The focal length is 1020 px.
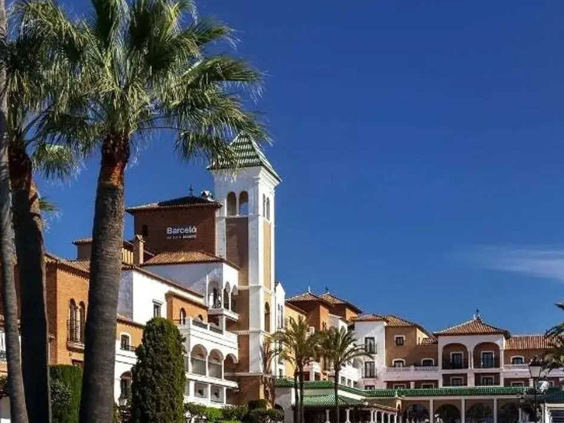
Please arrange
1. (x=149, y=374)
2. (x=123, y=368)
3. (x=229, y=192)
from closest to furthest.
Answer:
(x=149, y=374) < (x=123, y=368) < (x=229, y=192)

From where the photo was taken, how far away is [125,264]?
175 ft

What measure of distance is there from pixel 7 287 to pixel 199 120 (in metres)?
4.93

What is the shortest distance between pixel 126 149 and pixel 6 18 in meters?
3.41

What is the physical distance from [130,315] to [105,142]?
3219cm

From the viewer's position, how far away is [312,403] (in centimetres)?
5682

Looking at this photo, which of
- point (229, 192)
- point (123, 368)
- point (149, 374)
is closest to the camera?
point (149, 374)

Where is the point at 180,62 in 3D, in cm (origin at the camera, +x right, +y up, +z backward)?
(-194, 285, -2017)

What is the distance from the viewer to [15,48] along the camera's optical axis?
800 inches

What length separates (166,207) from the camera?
70.8m

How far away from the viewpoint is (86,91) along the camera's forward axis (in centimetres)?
1979

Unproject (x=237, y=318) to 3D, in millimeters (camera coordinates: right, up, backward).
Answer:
(-2788, -6843, -64556)

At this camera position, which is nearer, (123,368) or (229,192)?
(123,368)

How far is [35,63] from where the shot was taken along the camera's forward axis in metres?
20.3

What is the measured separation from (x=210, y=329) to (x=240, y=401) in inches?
278

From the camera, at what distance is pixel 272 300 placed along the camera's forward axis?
2657 inches

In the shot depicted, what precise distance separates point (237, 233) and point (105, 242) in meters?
46.8

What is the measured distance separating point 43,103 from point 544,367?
2193cm

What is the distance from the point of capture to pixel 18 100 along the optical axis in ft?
66.7

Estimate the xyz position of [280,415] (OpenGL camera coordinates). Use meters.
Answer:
(-0.08, -11.42, -56.31)

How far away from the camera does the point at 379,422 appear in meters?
71.5
